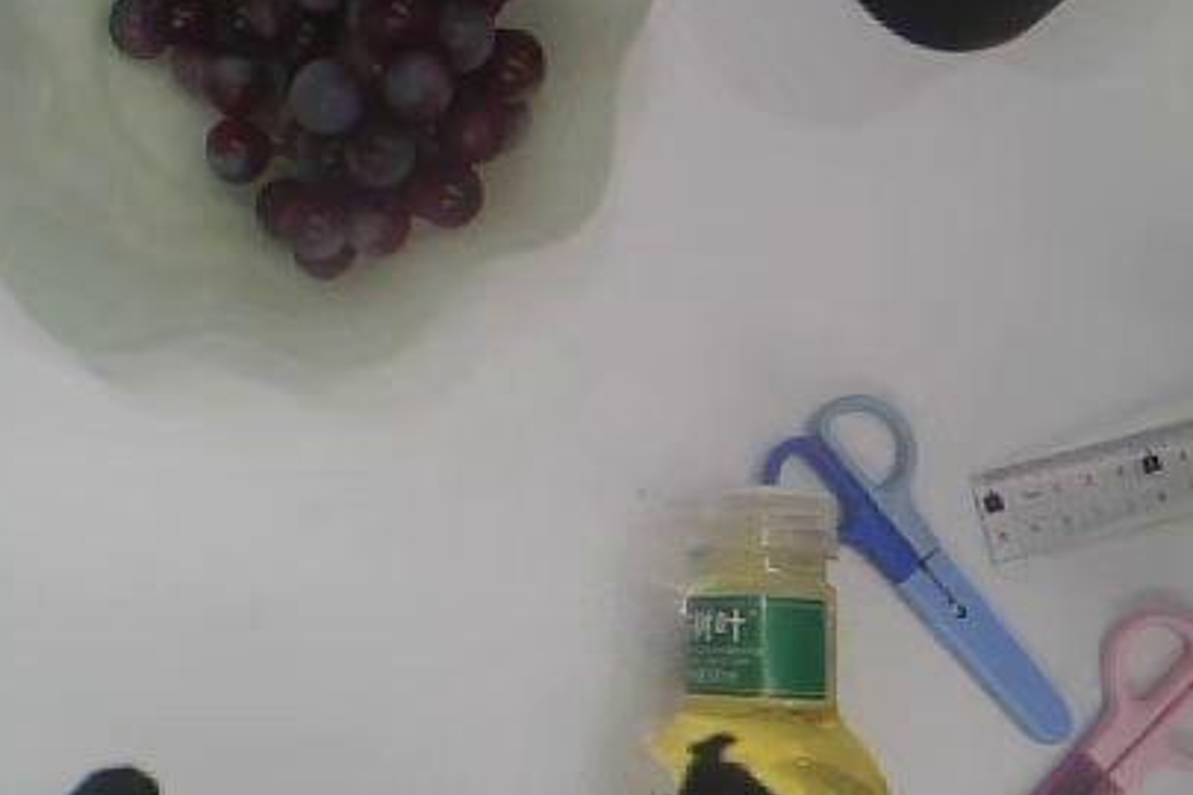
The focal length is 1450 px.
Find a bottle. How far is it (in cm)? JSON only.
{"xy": [761, 602], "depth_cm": 39.5}
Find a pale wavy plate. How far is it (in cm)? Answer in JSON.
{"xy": [48, 145], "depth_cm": 42.6}
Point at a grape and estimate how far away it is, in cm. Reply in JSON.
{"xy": [322, 95], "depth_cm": 37.4}
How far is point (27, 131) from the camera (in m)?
0.422
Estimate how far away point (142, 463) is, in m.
0.434
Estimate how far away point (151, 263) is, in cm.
42.2
